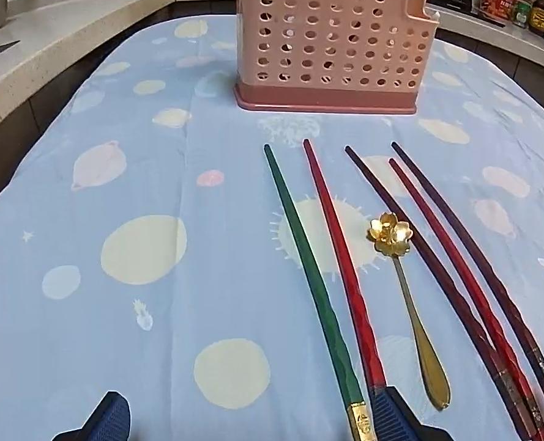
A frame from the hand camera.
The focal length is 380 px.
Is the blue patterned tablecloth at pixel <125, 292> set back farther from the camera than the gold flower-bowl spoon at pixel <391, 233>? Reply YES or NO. NO
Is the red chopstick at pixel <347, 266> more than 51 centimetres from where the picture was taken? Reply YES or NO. NO
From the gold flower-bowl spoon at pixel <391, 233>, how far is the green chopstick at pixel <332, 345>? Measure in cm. approx. 8.3 centimetres
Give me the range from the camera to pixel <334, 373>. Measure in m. approx. 0.159 metres
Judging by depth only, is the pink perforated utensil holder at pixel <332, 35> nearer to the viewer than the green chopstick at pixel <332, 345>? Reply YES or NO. NO
